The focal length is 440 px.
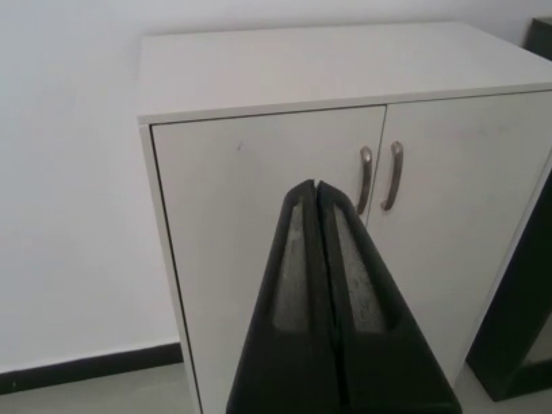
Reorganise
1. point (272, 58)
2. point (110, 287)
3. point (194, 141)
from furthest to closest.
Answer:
point (110, 287) → point (272, 58) → point (194, 141)

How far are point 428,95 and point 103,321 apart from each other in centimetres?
73.9

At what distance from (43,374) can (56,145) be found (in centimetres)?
53.2

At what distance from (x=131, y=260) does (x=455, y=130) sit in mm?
587

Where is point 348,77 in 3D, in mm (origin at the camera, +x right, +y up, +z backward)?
(79, 141, -486)

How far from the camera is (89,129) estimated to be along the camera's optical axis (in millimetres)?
647

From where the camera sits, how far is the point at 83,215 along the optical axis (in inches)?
28.61

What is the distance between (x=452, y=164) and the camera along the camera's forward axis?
0.532 meters

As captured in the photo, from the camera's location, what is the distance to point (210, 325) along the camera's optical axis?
0.583 meters

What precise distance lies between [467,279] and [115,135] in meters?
0.586

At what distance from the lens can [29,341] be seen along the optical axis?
860 millimetres

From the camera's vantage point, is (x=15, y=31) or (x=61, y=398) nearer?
(x=15, y=31)

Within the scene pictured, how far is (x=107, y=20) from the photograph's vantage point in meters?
0.573

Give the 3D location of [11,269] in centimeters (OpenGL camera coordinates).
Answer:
(-45.4, -10.8, -75.2)

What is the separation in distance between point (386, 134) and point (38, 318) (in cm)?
73.1

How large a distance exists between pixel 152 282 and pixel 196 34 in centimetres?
47.1

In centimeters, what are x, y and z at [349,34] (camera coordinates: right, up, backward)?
(10.2, 23.9, -61.4)

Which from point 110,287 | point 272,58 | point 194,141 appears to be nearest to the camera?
point 194,141

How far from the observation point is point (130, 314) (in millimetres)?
885

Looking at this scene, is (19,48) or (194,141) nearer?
(194,141)

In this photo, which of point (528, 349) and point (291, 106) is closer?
point (291, 106)

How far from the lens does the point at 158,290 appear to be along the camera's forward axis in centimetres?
85.7

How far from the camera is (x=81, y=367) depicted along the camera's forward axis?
0.920m
